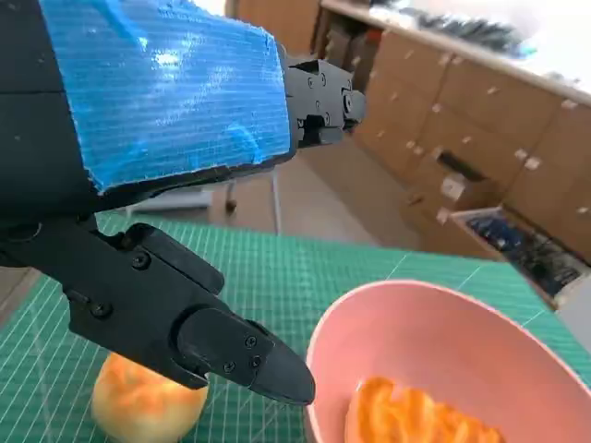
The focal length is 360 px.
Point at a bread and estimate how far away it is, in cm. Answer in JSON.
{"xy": [140, 406], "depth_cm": 22.3}
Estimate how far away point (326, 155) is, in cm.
249.4
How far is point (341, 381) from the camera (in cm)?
26.9
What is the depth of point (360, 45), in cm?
260.1
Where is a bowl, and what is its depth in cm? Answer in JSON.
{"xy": [423, 336], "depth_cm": 31.0}
